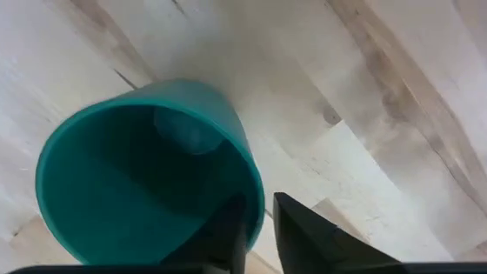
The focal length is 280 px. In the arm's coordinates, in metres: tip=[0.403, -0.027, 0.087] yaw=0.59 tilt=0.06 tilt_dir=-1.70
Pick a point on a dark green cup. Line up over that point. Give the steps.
Dark green cup: pixel (150, 170)
Where the gripper would land: (259, 129)
Gap right in the image ≈ -0.066 m
Gap up in the image ≈ -0.015 m
Image right, in the arm's axes = (cos(yaw), sin(yaw)) = (cos(0.59), sin(0.59)) = (0.831, 0.556)
Image up, in the arm's axes = (-sin(yaw), cos(yaw)) = (-0.556, 0.831)
Move = gap right · image right + gap up · image up = -0.066 · (0.831, 0.556) + (-0.015) · (-0.556, 0.831) = (-0.047, -0.049) m
New position = tip + move = (0.403, -0.027) + (-0.047, -0.049) = (0.356, -0.076) m
Length of the move = √((-0.047)² + (-0.049)²) = 0.068 m
Lined up before moving (within 0.02 m)? 0.068 ≥ 0.02, so no
